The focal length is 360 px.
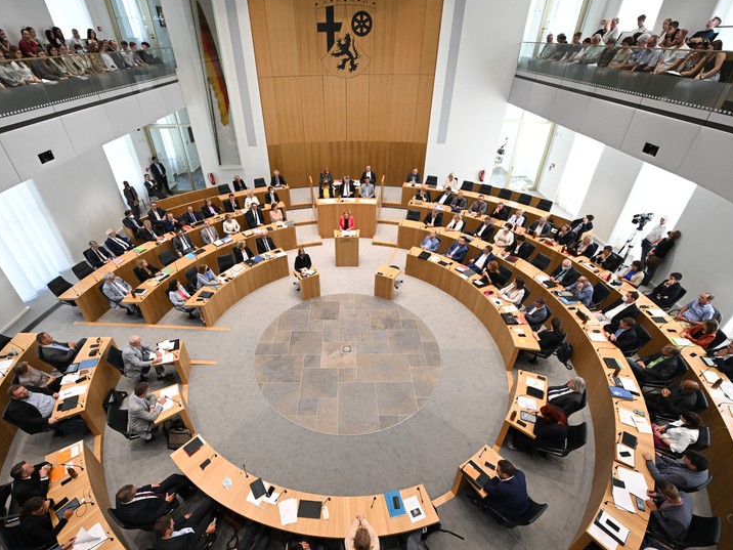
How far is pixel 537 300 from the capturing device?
756 cm

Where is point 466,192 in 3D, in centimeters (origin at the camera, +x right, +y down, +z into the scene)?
(347, -293, 1298)

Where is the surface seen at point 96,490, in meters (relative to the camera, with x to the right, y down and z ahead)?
(-3.78, 3.00, 4.68)

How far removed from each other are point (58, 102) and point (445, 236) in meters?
10.1

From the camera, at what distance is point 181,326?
8.19m

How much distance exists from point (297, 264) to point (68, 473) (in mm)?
6084

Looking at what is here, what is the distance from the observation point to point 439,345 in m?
8.06

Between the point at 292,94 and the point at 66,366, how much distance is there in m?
11.6

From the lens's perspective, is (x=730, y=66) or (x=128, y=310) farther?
(x=128, y=310)

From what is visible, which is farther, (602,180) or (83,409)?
(602,180)

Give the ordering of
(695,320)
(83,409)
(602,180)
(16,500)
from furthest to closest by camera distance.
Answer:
(602,180) → (695,320) → (83,409) → (16,500)

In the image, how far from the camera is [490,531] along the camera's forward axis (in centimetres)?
491

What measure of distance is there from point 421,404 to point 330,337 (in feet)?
8.35

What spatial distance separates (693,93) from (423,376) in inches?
287

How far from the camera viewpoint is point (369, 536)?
3806mm

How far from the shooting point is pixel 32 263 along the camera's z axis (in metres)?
8.93

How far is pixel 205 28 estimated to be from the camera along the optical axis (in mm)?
12599

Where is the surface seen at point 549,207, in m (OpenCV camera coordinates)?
(5.60, -2.09, 11.54)

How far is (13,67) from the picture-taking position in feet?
21.4

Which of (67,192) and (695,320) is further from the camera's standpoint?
(67,192)

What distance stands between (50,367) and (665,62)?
13.7 m

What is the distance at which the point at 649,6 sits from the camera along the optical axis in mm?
10739

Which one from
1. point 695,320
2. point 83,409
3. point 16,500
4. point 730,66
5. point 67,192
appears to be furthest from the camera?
point 67,192
